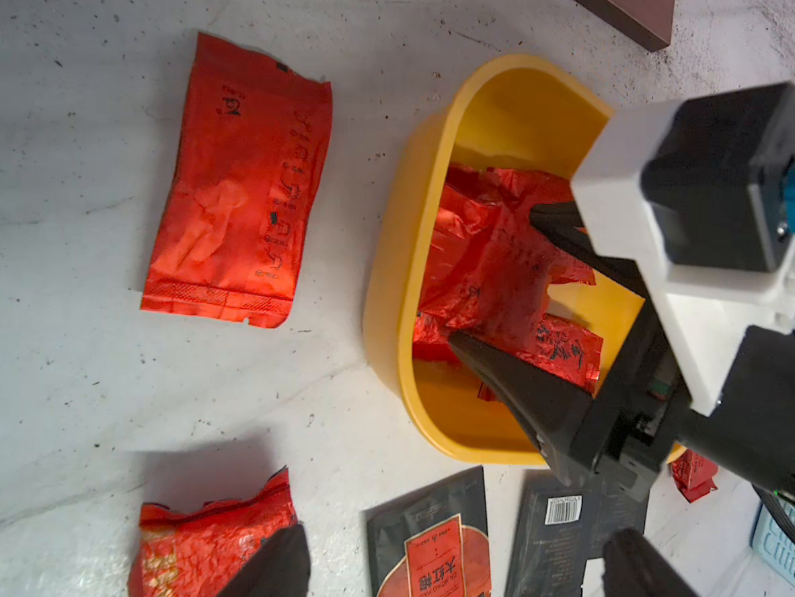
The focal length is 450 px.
How much more must the gripper move forward for its fingers to be level with the yellow box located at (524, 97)?
Something like 16.5 cm.
Where do I need to move, side to side and up and down, to be pointing at the yellow box?
Shift 2.9 cm right and 7.1 cm up.
